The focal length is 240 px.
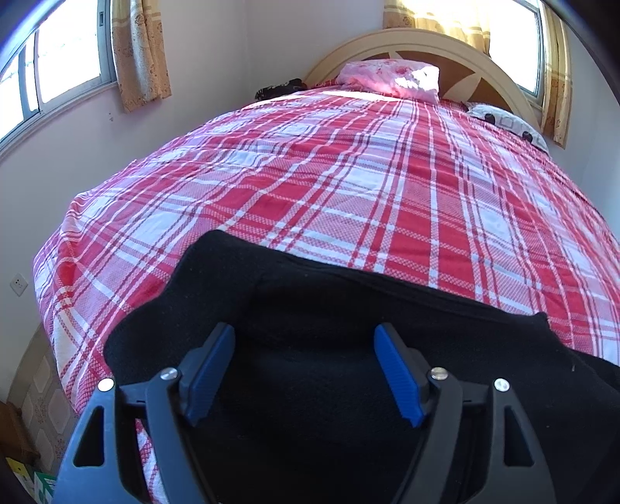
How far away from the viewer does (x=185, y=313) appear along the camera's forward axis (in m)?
0.11

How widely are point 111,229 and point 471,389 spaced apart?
329 mm

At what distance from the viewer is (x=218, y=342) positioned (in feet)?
0.29

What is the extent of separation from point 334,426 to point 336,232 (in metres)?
0.14

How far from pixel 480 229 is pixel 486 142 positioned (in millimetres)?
575

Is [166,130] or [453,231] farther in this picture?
[166,130]

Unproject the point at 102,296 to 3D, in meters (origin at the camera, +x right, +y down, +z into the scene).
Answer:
(-0.174, 0.028, 0.150)

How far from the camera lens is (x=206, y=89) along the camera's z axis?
117.6 centimetres

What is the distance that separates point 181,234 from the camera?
0.628 ft

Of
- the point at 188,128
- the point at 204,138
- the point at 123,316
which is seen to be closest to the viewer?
the point at 123,316

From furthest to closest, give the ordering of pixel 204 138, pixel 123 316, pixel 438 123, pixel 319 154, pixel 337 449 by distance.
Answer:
pixel 438 123, pixel 204 138, pixel 319 154, pixel 123 316, pixel 337 449

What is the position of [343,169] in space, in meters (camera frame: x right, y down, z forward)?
(0.049, -0.115, 0.269)

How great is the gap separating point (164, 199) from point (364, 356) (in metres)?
0.26

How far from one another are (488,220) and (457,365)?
0.672ft

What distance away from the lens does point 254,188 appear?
0.776 ft

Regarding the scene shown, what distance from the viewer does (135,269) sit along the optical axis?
0.17m

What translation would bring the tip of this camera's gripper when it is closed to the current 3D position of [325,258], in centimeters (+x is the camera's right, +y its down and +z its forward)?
(1.6, -3.9, 3.7)

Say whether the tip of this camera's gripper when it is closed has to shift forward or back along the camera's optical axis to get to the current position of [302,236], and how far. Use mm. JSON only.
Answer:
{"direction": "forward", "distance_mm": 52}

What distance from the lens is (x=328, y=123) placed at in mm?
423

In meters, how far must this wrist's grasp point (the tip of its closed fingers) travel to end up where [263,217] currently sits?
0.11

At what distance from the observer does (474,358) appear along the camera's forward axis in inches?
3.71

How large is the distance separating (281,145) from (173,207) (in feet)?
0.62

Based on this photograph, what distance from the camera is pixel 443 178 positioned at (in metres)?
0.26

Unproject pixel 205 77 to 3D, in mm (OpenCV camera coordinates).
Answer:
(-647, -1239, 1108)

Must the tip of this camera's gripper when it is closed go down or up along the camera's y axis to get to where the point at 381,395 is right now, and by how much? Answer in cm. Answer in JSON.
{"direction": "down", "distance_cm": 2.5}

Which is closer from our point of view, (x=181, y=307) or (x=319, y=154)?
(x=181, y=307)
